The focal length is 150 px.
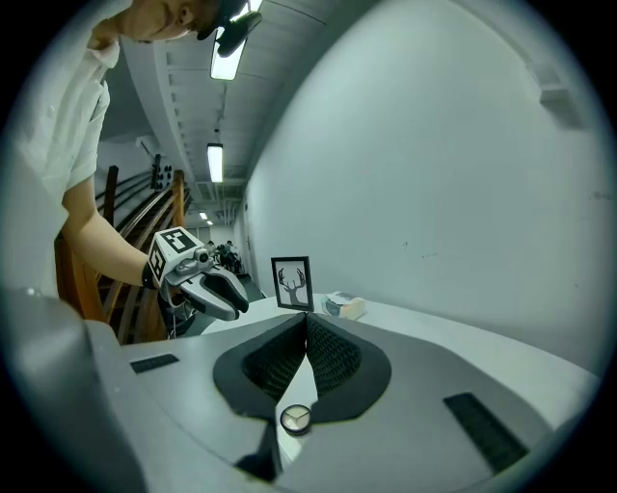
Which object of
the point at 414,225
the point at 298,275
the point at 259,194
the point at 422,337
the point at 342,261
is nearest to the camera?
the point at 422,337

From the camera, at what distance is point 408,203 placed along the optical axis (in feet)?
1.290

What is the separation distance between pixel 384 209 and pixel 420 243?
6.65 inches

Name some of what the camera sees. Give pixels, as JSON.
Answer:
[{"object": "compact", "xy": [295, 418]}]

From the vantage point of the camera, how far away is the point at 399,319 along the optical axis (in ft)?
1.194

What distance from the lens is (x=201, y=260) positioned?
225 millimetres

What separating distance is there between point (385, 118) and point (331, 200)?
0.424 meters

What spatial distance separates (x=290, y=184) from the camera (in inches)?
42.19

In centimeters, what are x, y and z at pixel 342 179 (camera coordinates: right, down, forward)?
(15.5, -29.1, 61.9)

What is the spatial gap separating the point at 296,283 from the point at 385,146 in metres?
0.581

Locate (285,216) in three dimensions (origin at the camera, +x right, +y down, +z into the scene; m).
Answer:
(-0.191, -0.234, 1.209)

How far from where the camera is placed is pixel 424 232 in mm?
360

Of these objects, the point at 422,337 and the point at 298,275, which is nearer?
the point at 422,337

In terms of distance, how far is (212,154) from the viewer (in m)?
1.555

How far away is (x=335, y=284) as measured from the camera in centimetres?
74.2

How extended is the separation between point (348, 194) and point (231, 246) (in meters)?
4.139

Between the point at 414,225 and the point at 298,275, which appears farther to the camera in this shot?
the point at 298,275

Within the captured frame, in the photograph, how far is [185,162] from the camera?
1.764 meters
